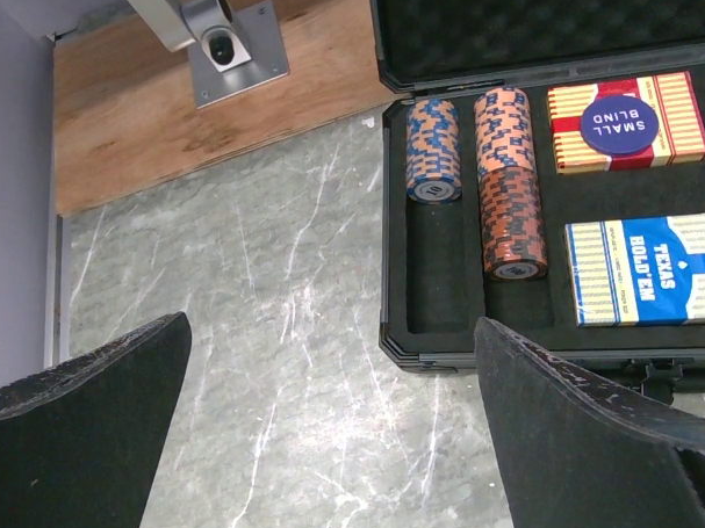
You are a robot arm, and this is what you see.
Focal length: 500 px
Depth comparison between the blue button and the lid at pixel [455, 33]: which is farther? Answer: That would be the lid.
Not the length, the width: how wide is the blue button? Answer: I'd say 0.047 meters.
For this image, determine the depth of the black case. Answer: I'd estimate 0.375 meters.
